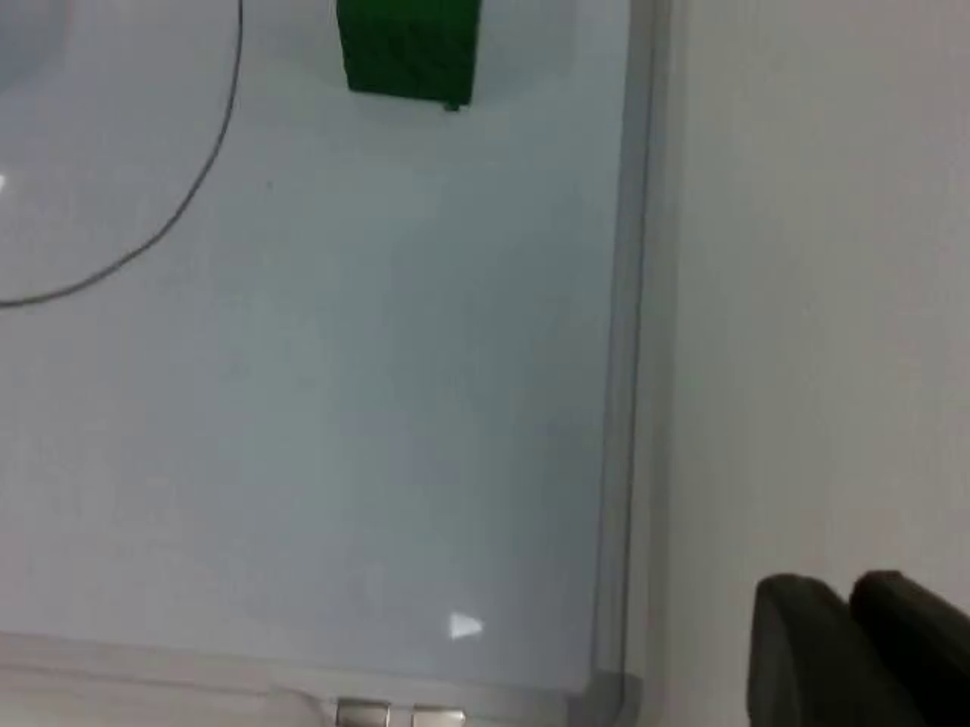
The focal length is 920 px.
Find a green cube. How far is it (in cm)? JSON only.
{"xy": [413, 49], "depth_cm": 33.3}
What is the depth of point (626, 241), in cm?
35.3
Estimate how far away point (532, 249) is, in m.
0.35
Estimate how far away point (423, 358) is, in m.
0.34
